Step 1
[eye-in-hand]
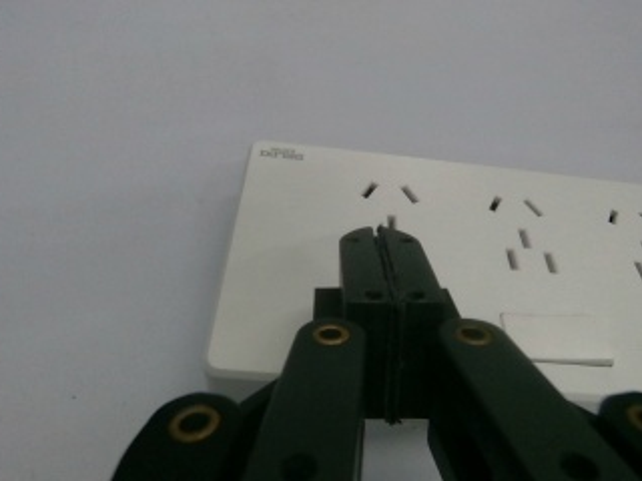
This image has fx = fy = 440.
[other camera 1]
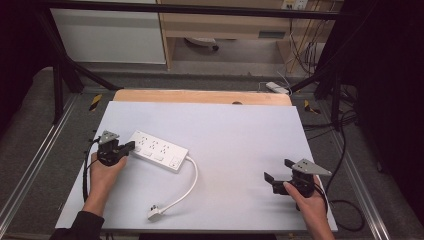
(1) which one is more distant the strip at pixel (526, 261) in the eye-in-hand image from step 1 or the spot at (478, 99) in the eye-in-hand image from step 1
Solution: When the strip at pixel (526, 261) in the eye-in-hand image from step 1 and the spot at (478, 99) in the eye-in-hand image from step 1 are compared by camera distance, the farther is the spot at (478, 99) in the eye-in-hand image from step 1.
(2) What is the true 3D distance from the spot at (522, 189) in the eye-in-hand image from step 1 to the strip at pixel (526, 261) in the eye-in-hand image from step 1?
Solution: Measured point to point, the spot at (522, 189) in the eye-in-hand image from step 1 and the strip at pixel (526, 261) in the eye-in-hand image from step 1 are 1.3 in apart.
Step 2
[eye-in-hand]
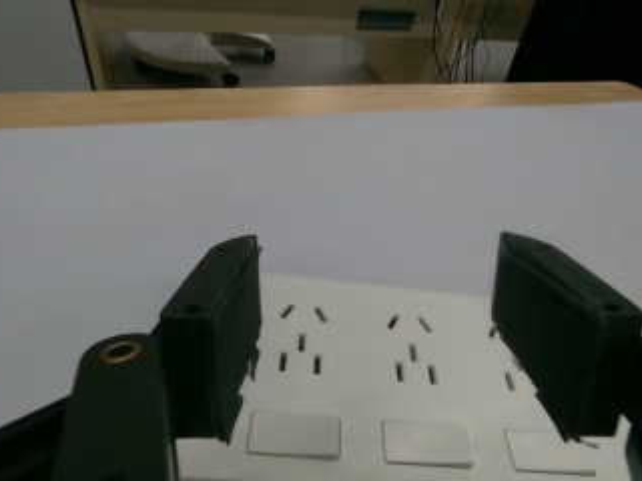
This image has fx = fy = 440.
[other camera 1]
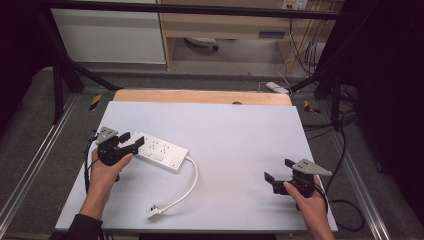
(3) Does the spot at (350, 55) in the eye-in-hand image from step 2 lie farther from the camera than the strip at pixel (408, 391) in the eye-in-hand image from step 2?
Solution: Yes.
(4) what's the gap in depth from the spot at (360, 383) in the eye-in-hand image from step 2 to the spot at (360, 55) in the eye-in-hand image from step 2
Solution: Seen from the camera, the spot at (360, 55) in the eye-in-hand image from step 2 lies further off than the spot at (360, 383) in the eye-in-hand image from step 2 by about 76.0 in.
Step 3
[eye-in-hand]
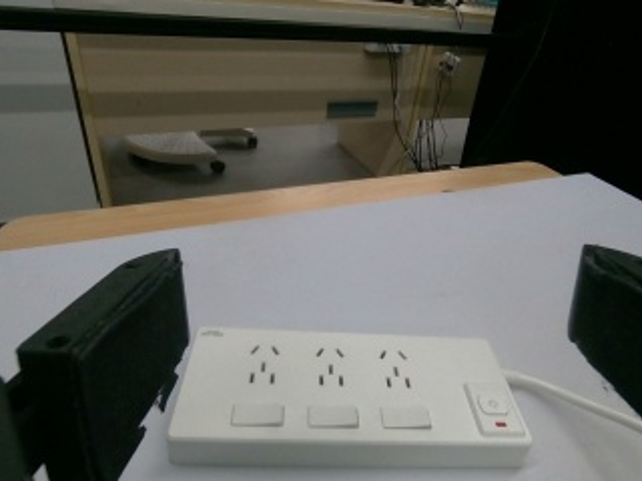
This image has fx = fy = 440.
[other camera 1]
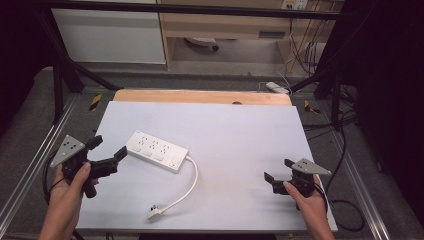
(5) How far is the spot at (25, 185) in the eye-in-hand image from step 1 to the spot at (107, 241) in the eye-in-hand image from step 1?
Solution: Between the spot at (25, 185) in the eye-in-hand image from step 1 and the spot at (107, 241) in the eye-in-hand image from step 1, the distance is 1.7 in.
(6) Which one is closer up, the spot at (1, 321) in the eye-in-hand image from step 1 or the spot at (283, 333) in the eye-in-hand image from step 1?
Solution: Checking the spot at (1, 321) in the eye-in-hand image from step 1 against the spot at (283, 333) in the eye-in-hand image from step 1, the one with less depth is the spot at (283, 333) in the eye-in-hand image from step 1.
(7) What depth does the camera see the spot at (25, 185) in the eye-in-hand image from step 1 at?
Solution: The distance from the camera to the spot at (25, 185) in the eye-in-hand image from step 1 is 6.5 in.
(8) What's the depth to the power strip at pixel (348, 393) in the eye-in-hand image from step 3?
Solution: The range from the camera to the power strip at pixel (348, 393) in the eye-in-hand image from step 3 is 10.7 in.
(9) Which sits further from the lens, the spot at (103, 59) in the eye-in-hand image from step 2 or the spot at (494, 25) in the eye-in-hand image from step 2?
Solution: Of the spot at (494, 25) in the eye-in-hand image from step 2 and the spot at (103, 59) in the eye-in-hand image from step 2, the one with the larger depth is the spot at (494, 25) in the eye-in-hand image from step 2.
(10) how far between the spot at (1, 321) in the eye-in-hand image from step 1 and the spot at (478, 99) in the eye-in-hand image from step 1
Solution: The segment joining the spot at (1, 321) in the eye-in-hand image from step 1 and the spot at (478, 99) in the eye-in-hand image from step 1 has a length of 9.1 in.
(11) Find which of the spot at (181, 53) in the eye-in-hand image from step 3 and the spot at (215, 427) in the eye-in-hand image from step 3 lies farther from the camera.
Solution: From the camera's viewpoint, the farther of the spot at (181, 53) in the eye-in-hand image from step 3 and the spot at (215, 427) in the eye-in-hand image from step 3 is the spot at (181, 53) in the eye-in-hand image from step 3.
